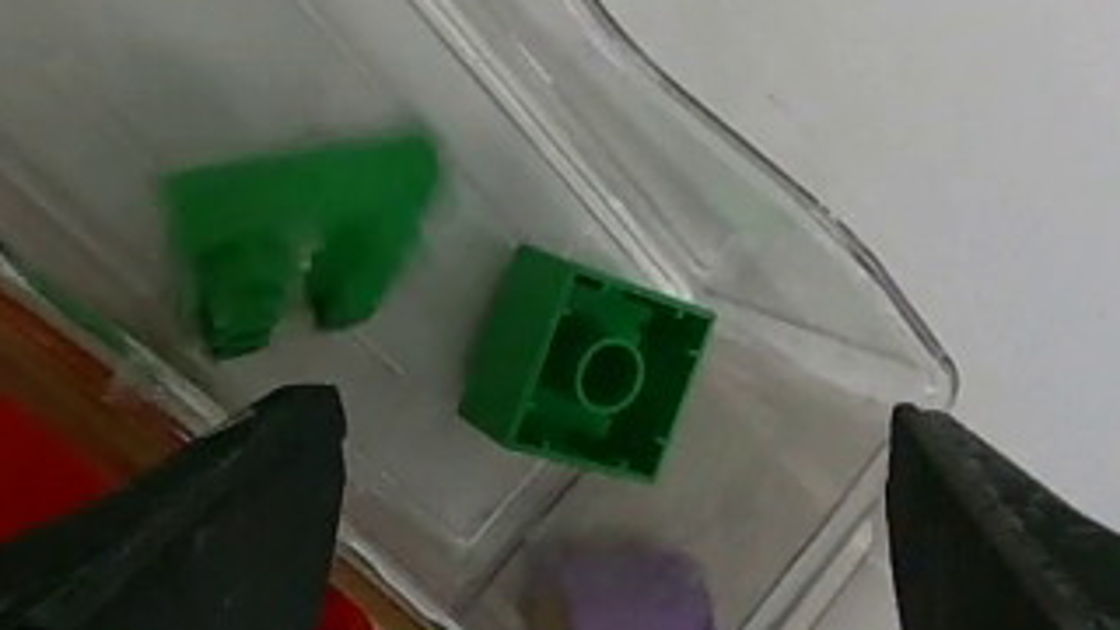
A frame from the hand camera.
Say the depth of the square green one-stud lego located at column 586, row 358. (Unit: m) About 0.230 m.
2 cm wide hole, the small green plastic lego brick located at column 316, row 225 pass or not No.
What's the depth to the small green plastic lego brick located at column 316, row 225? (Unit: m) About 0.219 m.
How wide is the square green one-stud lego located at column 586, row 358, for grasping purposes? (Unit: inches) About 1.5 in.
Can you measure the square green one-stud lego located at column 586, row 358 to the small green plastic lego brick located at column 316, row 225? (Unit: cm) About 4.9 cm.
